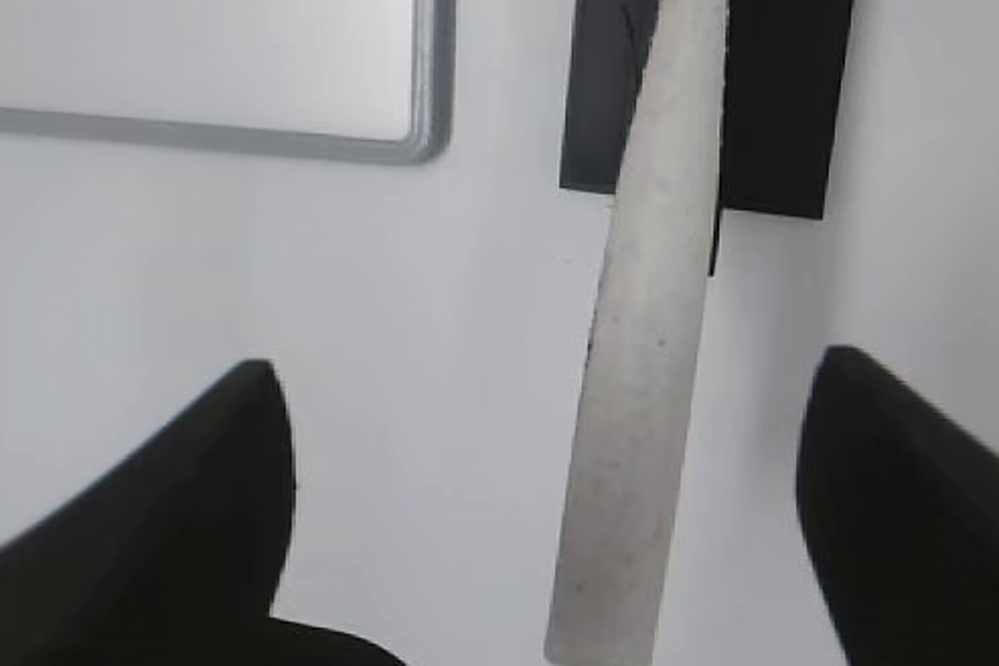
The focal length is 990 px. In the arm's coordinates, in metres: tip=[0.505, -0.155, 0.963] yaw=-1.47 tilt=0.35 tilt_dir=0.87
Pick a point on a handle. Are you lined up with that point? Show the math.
Handle: at (647, 347)
Where the gripper would land: (612, 328)
Error right in the picture ≈ 0.007 m
Error up in the picture ≈ -0.003 m
Picture right, in the arm's axes = (cos(yaw), sin(yaw)) = (cos(-1.47), sin(-1.47)) = (0.101, -0.995)
Picture up, in the arm's axes = (-sin(yaw), cos(yaw)) = (0.995, 0.101)
Move = error right × picture right + error up × picture up = 0.007 × (0.101, -0.995) + (-0.003) × (0.995, 0.101) = (-0.002, -0.007) m
Goal = tip + move = (0.505, -0.155) + (-0.002, -0.007) = (0.503, -0.162) m
Length of the move = √((-0.002)² + (-0.007)²) = 0.007 m
Lined up (within 0.02 m)? 0.007 < 0.02, so yes
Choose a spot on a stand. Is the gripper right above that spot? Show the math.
Stand: at (799, 21)
Where the gripper would land: (612, 328)
Error right in the picture ≈ 0.031 m
Error up in the picture ≈ 0.053 m
Picture right, in the arm's axes = (cos(yaw), sin(yaw)) = (cos(-1.47), sin(-1.47)) = (0.101, -0.995)
Picture up, in the arm's axes = (-sin(yaw), cos(yaw)) = (0.995, 0.101)
Move = error right × picture right + error up × picture up = 0.031 × (0.101, -0.995) + 0.053 × (0.995, 0.101) = (0.056, -0.025) m
Goal = tip + move = (0.505, -0.155) + (0.056, -0.025) = (0.561, -0.180) m
Length of the move = √(0.056² + (-0.025)²) = 0.061 m
Lined up (within 0.02 m)? 0.061 ≥ 0.02, so no
